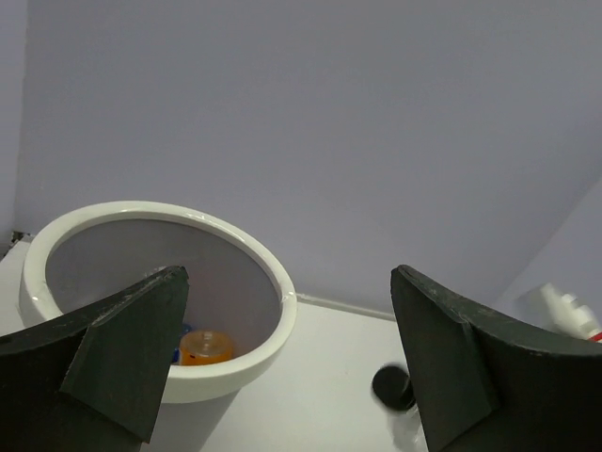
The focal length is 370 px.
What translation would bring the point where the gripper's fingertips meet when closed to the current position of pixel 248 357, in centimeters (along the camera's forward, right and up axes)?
(16.0, -4.0, -9.0)

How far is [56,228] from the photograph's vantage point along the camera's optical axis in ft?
1.104

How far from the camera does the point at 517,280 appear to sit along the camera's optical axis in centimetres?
101.2

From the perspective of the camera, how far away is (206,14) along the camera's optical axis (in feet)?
1.873

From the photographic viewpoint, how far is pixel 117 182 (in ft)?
2.276

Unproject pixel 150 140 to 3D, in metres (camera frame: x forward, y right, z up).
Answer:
(0.664, -0.277, 0.164)

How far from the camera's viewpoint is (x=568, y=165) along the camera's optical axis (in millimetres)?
839

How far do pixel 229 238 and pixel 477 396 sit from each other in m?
0.412

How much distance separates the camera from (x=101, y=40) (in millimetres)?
568

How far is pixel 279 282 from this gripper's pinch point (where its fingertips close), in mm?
275

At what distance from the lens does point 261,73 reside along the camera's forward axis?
63.1 cm

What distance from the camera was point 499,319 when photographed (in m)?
0.088

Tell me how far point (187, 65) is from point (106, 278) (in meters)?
0.377

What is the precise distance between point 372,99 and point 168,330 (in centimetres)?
64.7

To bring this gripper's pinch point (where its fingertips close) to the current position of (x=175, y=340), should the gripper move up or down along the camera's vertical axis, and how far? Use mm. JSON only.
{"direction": "down", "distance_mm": 25}

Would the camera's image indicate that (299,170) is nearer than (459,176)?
Yes

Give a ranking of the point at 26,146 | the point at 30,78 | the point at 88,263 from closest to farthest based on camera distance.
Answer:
the point at 88,263, the point at 30,78, the point at 26,146

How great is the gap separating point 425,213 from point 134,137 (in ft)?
2.058

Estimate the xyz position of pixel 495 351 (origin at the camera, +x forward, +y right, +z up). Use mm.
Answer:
(70, 37, -23)

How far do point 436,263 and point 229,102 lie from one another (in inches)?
24.93

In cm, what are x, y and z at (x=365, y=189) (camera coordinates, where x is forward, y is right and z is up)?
(79.0, 13.2, 8.9)

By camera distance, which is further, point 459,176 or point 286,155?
point 459,176

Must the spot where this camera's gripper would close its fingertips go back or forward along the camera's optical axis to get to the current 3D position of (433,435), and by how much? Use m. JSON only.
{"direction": "back", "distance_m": 0.044}

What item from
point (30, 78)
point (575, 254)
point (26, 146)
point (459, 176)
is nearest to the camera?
point (30, 78)

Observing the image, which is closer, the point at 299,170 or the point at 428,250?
the point at 299,170

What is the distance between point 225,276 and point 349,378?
15.47 inches

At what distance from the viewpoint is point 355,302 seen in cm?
96.7
